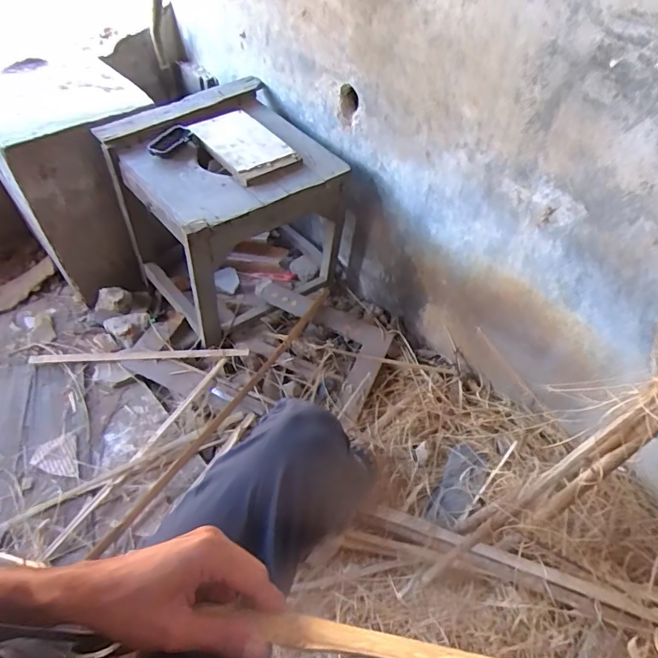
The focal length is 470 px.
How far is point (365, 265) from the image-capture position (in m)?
1.357

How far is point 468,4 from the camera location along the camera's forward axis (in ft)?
2.514

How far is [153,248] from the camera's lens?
1.374 m

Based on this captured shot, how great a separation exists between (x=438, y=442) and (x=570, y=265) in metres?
0.491

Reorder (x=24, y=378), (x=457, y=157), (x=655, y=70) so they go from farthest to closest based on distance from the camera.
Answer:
(x=24, y=378) > (x=457, y=157) > (x=655, y=70)

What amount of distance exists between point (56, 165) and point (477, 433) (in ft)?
3.990

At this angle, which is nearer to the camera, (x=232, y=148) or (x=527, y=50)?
(x=527, y=50)

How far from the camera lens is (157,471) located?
1.025 metres

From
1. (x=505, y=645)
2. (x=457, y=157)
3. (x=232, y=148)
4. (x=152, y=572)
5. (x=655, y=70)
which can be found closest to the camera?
(x=152, y=572)

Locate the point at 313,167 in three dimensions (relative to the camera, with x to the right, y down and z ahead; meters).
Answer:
(-0.036, -0.383, 1.115)

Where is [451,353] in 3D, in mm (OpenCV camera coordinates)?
(326, 65, 1254)

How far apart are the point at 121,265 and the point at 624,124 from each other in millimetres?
1226

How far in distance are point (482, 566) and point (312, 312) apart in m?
0.737

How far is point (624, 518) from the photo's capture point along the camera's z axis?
0.962 metres

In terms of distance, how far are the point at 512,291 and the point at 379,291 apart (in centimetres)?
45.3

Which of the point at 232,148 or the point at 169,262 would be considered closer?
the point at 232,148

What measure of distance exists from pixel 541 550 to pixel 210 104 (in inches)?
49.40

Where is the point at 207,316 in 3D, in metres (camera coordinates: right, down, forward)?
(-0.297, -0.029, 1.146)

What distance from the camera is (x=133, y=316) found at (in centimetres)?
128.7

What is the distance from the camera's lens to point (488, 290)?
1051mm

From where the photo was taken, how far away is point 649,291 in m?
0.792

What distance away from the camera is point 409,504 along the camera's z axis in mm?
1009

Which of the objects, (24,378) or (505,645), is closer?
(505,645)
